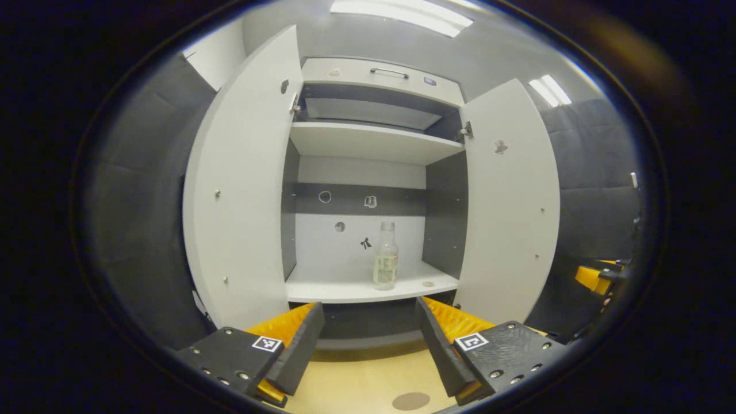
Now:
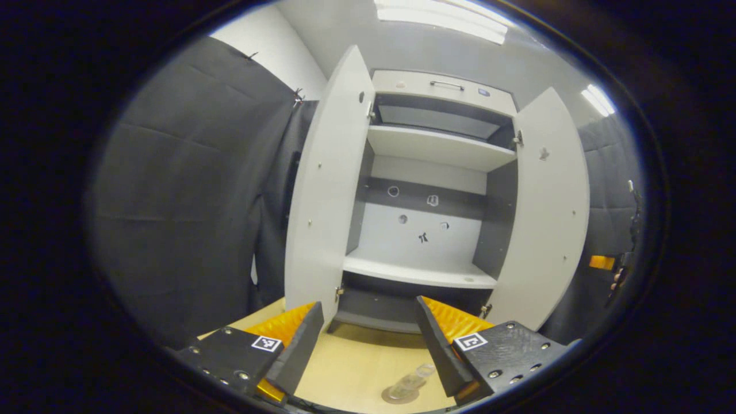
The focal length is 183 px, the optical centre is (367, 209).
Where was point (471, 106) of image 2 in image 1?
[415, 95]
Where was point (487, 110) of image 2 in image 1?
[432, 100]
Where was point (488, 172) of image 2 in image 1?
[427, 165]
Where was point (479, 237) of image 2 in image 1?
[425, 234]
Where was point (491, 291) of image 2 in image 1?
[454, 291]
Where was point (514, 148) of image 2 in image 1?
[461, 140]
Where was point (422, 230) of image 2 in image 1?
[364, 235]
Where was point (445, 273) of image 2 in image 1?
[402, 281]
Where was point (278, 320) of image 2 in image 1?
on the gripper
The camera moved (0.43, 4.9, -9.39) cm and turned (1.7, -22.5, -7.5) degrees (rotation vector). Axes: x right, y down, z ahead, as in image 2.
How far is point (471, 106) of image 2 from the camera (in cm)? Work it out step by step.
Same point in image 1: (415, 95)
Lens distortion: too large to triangulate
Depth by eye ≈ 46.2 cm
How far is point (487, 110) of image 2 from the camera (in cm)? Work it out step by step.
Same point in image 1: (432, 100)
Lens distortion: too large to triangulate
Depth by eye ≈ 45.2 cm
